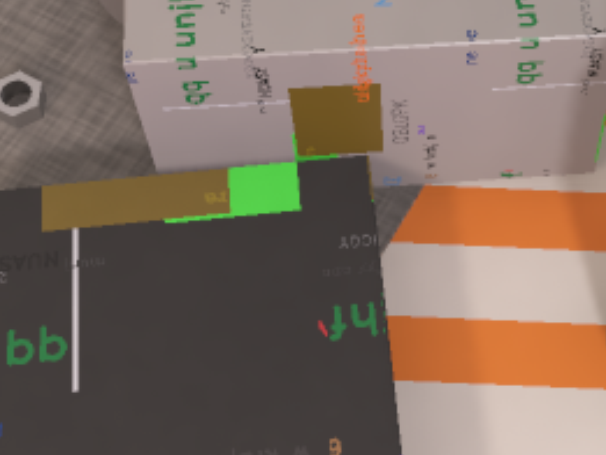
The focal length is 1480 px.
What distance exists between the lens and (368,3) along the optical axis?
527 mm

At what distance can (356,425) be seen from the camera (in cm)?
52.9

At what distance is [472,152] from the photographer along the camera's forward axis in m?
0.58

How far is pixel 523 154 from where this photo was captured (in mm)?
586

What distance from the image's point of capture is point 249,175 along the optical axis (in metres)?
0.58

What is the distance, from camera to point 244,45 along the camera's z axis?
0.52 m
